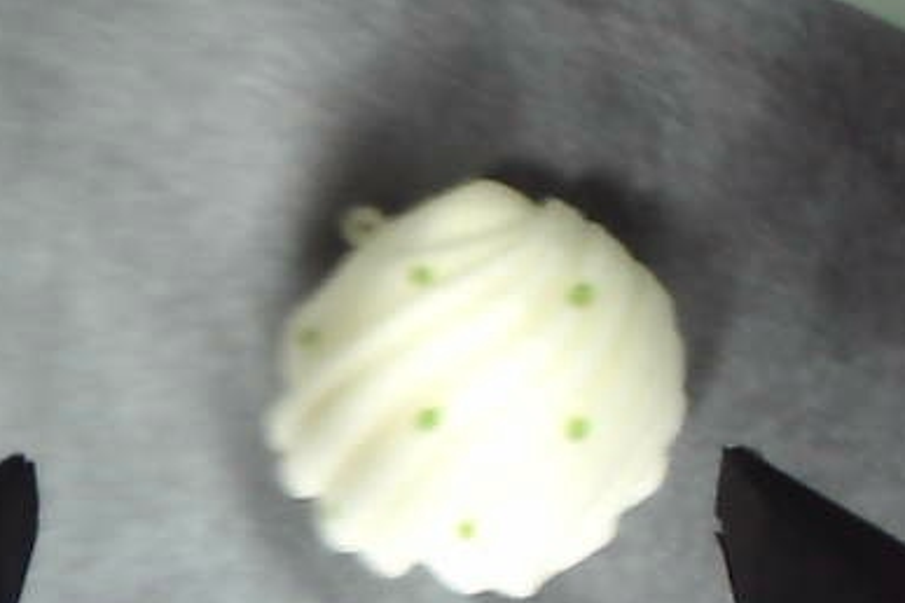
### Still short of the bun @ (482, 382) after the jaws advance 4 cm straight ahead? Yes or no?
no

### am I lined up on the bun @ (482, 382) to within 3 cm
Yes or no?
yes

